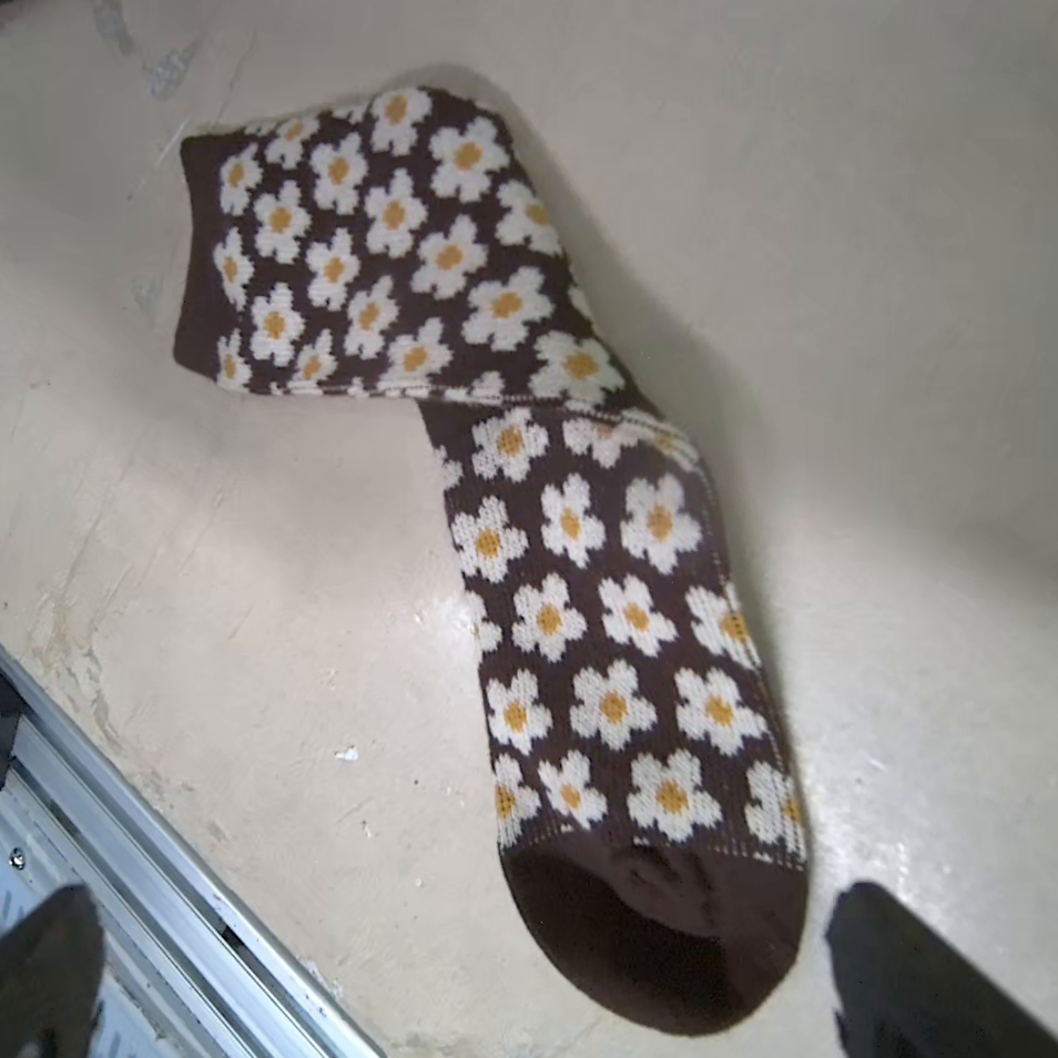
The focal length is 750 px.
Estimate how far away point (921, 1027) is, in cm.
7.8
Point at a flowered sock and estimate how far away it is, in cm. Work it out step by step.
Pixel: (378, 262)
Opposite edges: (271, 124), (775, 982)
Apparent size = sqrt((775 - 271)^2 + (982 - 124)^2) = 995 px
True size: about 26.1 cm
Distance = focal length * true size / apparent size = 750 * 26.1 / 995 = 19.7 cm
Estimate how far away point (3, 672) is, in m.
0.356
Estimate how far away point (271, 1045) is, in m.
0.287
